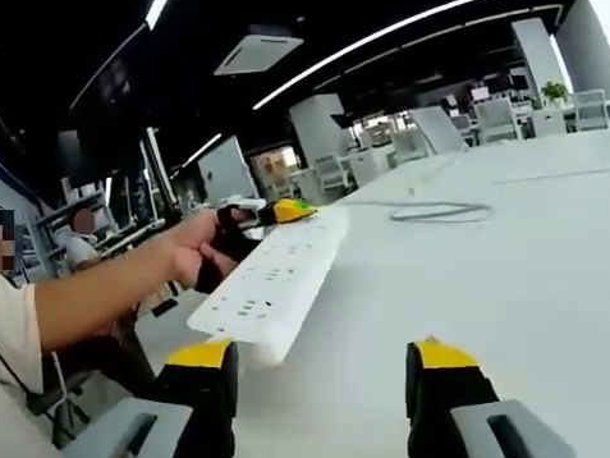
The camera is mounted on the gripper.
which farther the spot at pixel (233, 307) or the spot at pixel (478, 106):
The spot at pixel (478, 106).
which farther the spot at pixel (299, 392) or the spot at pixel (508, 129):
The spot at pixel (508, 129).
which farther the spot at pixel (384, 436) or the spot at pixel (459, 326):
The spot at pixel (459, 326).
